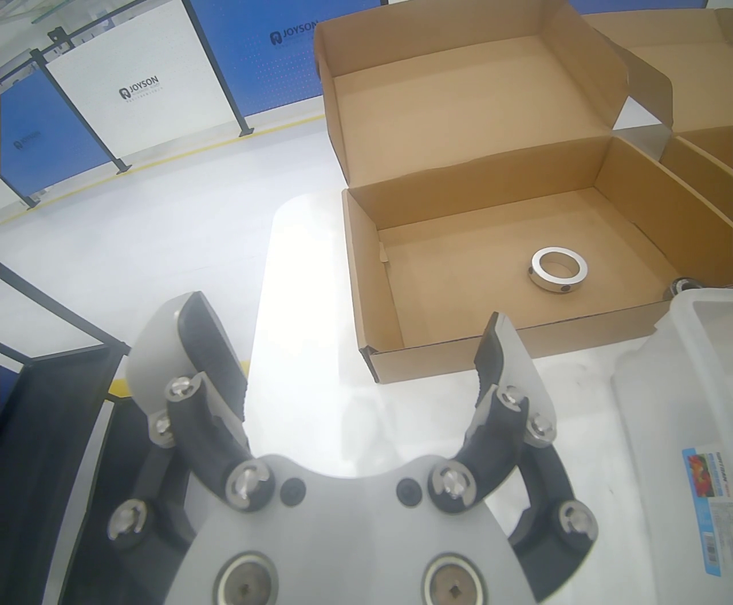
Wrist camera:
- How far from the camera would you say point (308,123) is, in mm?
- The camera is 2545 mm from point (308,123).
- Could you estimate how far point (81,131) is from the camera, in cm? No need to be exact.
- I'd say 252 cm.
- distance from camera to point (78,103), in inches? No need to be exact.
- Maybe 91 in.
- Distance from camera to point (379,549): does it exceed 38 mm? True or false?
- true
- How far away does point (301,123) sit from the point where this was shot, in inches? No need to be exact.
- I'd estimate 102 in.
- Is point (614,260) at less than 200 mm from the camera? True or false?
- false
